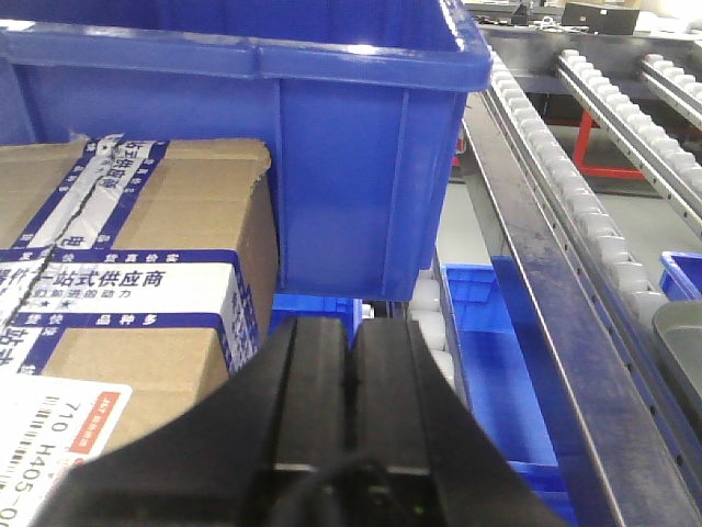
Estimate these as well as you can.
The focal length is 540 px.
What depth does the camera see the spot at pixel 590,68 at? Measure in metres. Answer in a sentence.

The depth is 0.811 m.

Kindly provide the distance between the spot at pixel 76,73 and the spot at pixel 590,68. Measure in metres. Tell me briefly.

Estimated: 0.752 m.

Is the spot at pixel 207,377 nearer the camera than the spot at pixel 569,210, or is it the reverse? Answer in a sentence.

The spot at pixel 207,377 is the nearer one.

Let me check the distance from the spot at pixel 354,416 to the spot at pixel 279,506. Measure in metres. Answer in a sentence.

I'd say 0.019 m.

